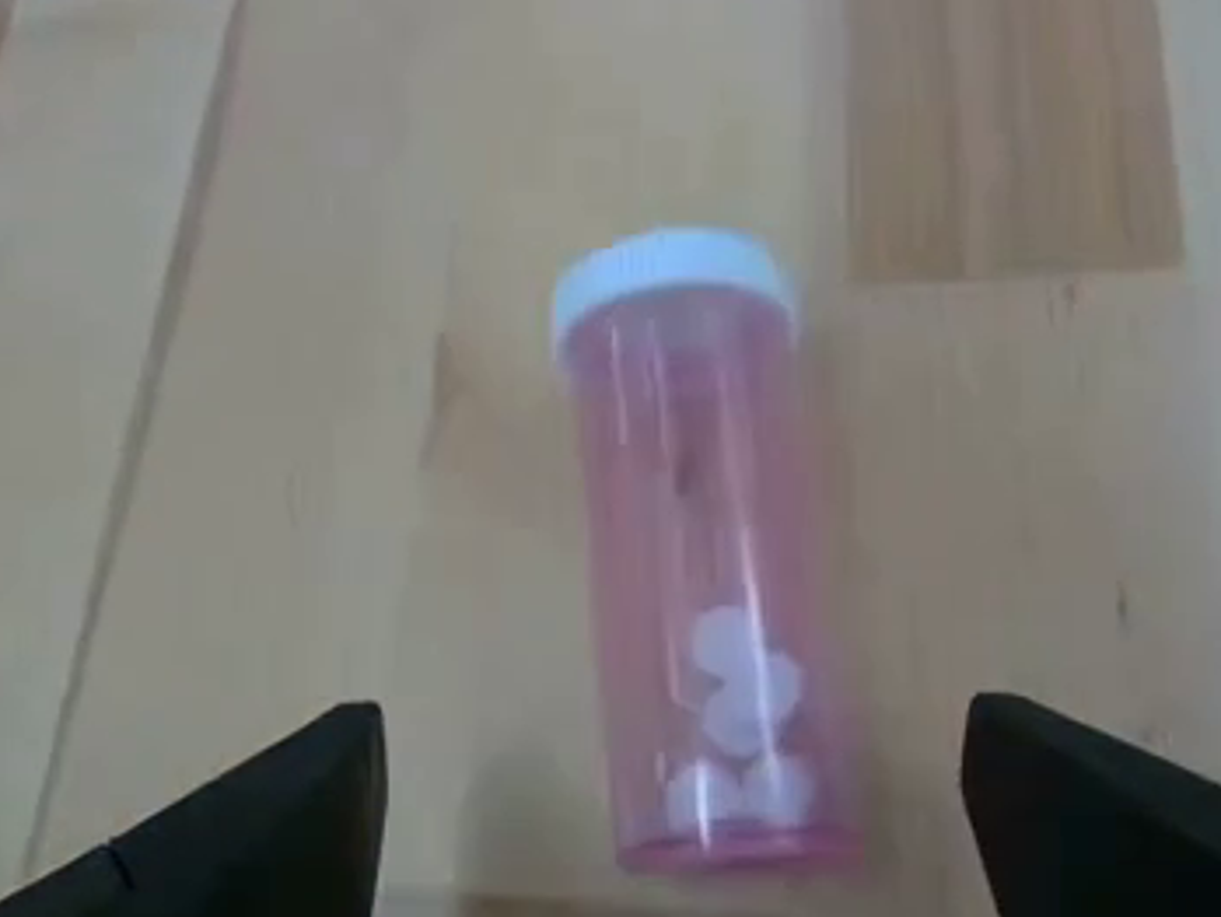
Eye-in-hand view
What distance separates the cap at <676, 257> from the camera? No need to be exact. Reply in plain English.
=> The camera sees the cap at <676, 257> at a depth of 12 cm.
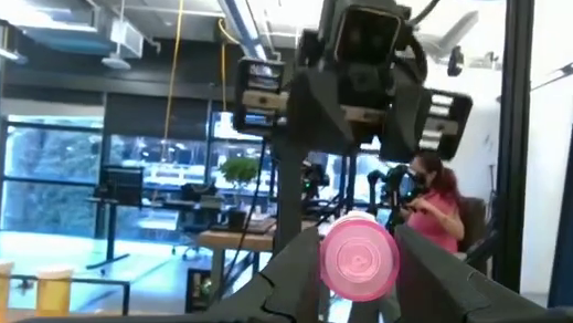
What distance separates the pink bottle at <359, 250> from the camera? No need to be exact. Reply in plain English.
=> The camera sees the pink bottle at <359, 250> at a depth of 10 cm.
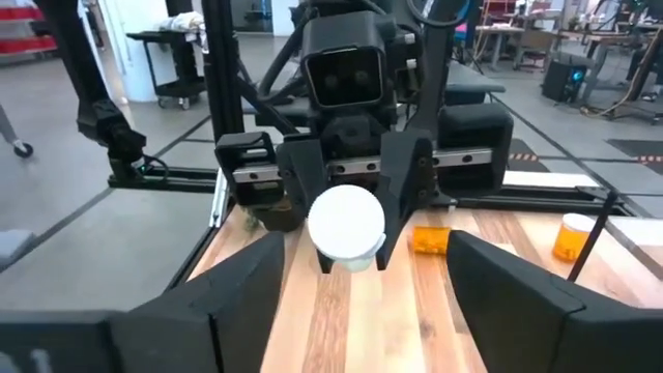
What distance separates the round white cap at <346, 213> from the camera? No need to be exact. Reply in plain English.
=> The camera sees the round white cap at <346, 213> at a depth of 12 cm.
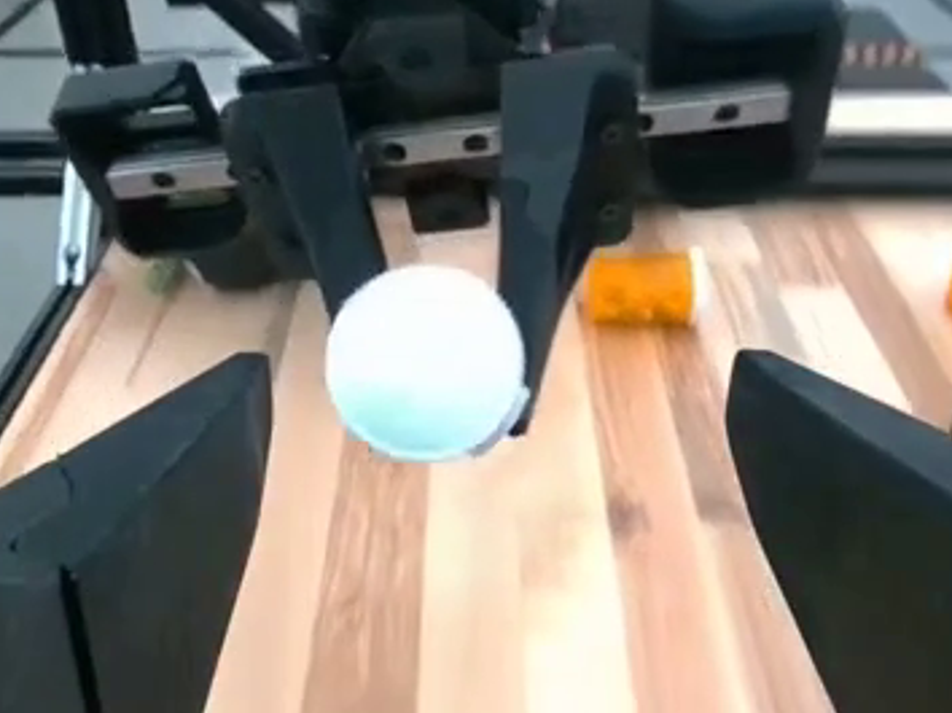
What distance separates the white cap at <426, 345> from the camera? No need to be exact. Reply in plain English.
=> The camera sees the white cap at <426, 345> at a depth of 12 cm.
